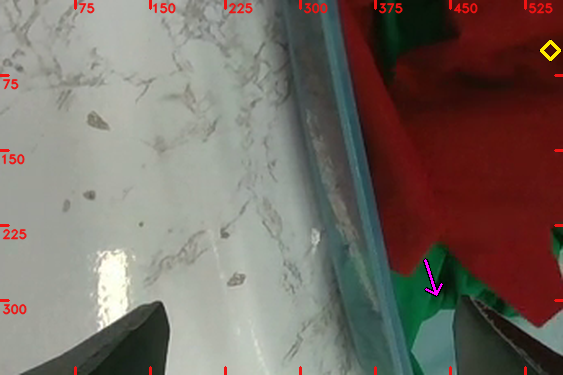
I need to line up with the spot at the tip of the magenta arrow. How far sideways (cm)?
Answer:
right: 7.3
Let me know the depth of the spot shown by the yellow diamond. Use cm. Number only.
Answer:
33.1
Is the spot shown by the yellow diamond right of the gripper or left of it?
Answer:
right
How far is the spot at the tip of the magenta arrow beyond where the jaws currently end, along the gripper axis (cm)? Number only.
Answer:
12.7
